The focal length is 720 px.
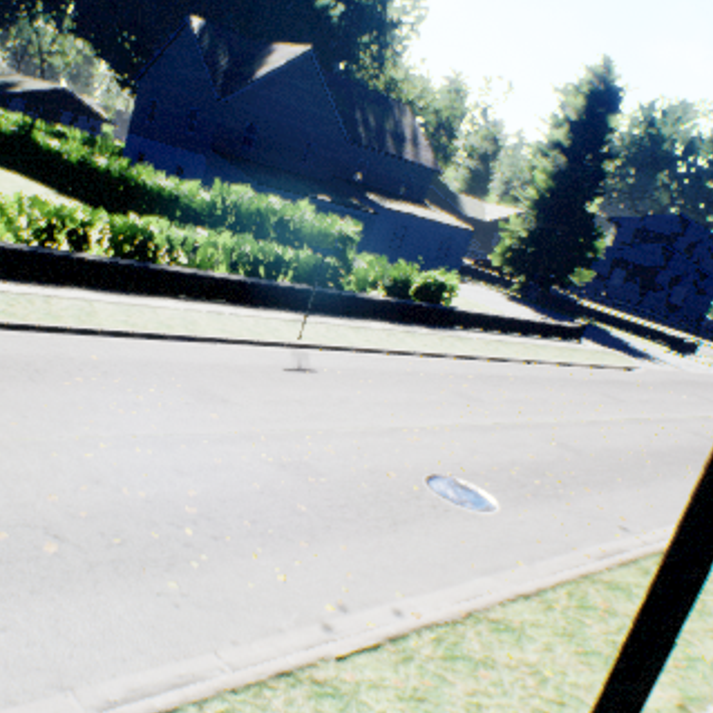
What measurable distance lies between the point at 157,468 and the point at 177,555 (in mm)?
1934

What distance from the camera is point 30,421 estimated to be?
29.6ft

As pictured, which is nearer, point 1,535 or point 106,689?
point 106,689

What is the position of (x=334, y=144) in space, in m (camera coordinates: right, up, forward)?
(-1.76, 14.05, 47.11)

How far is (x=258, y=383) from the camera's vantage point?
13882 mm

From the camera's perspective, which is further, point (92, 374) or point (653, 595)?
point (92, 374)

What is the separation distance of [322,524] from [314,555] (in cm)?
85

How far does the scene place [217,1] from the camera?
53.4 meters

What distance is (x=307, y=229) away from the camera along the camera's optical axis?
2482 centimetres

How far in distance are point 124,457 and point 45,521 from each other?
201 cm

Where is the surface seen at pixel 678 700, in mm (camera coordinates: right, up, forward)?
(3135, -3447, 7942)

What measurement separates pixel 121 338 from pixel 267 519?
671cm

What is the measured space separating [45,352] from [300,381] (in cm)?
532

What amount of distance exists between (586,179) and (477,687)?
46.9 m

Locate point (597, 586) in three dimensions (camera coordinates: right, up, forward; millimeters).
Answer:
(2986, -2939, 9923)

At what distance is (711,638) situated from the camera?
379 inches

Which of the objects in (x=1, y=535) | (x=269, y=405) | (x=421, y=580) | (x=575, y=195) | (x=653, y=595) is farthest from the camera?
(x=575, y=195)

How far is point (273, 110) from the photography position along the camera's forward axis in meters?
42.7

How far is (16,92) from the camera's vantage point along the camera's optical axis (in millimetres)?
62893

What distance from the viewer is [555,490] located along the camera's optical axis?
13.5m

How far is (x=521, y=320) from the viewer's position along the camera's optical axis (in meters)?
31.6

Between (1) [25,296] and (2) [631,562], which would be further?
(1) [25,296]

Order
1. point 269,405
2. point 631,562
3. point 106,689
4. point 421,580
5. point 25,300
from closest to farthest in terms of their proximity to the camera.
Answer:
point 106,689 < point 421,580 < point 631,562 < point 269,405 < point 25,300
